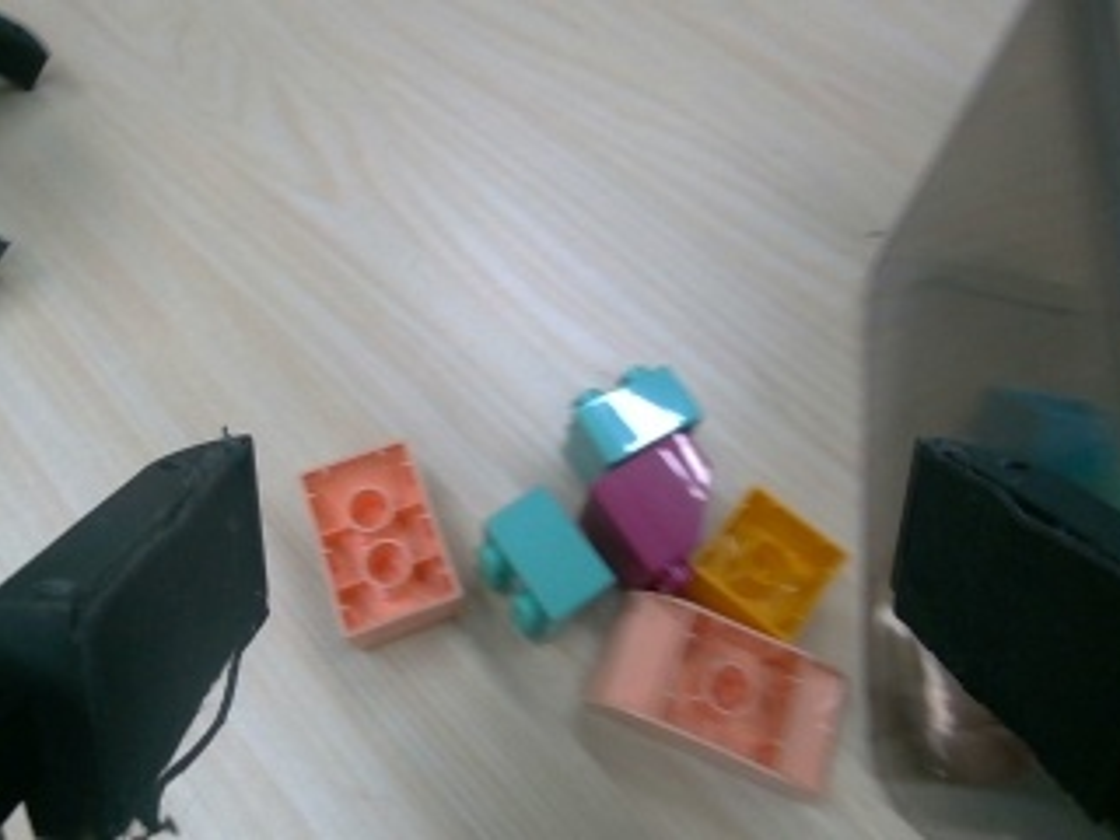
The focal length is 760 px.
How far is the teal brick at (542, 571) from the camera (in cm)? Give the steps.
Physical size ≈ 3.2 cm
Opposite edges: (497, 511), (573, 612)
Size in the image = sqrt((573 - 497)^2 + (612 - 511)^2) = 126 px
Distance from the camera = focal length * physical size / size in the image = 760 * 3.2 / 126 = 19.3 cm
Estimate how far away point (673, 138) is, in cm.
30.1
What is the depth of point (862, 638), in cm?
21.8
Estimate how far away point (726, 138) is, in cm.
30.2
